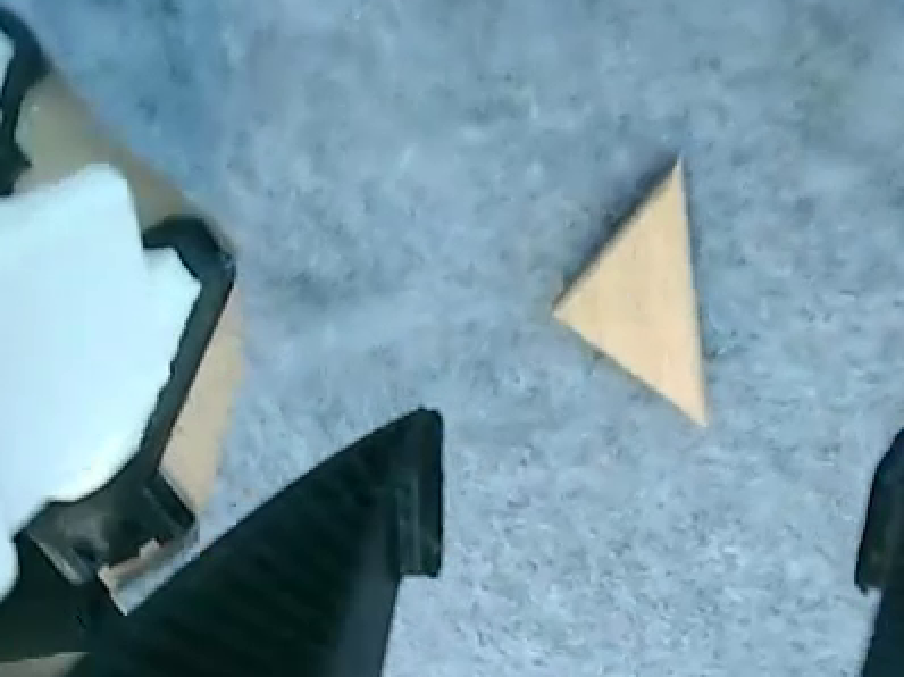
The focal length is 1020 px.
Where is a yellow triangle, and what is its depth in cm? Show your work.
Position in the image: (634, 303)
Edges: (554, 306), (694, 292)
Apparent size = √((694 - 554)² + (306 - 292)²) = 141 px
Physical size ≈ 2.4 cm
Depth = focal length × physical size / apparent size = 1020 × 2.4 / 141 = 17.4 cm
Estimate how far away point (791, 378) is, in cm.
17.9
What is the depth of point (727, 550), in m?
0.20
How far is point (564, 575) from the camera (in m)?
0.21
